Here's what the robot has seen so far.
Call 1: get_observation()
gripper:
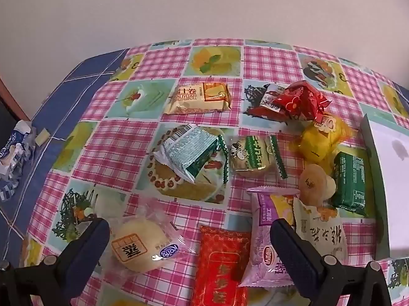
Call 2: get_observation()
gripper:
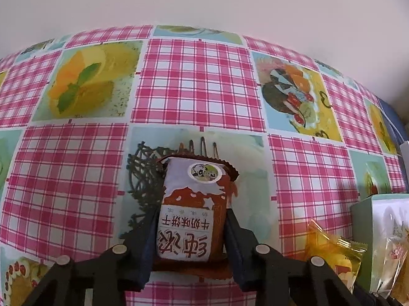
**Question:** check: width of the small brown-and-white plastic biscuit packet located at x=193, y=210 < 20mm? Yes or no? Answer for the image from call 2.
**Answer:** no

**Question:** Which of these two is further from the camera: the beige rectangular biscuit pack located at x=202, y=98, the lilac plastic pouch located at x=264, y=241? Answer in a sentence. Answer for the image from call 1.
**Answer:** For the beige rectangular biscuit pack located at x=202, y=98 versus the lilac plastic pouch located at x=264, y=241, the deeper object is the beige rectangular biscuit pack.

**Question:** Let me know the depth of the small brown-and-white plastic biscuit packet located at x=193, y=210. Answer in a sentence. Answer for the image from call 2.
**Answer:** The small brown-and-white plastic biscuit packet located at x=193, y=210 has a depth from the camera of 106mm.

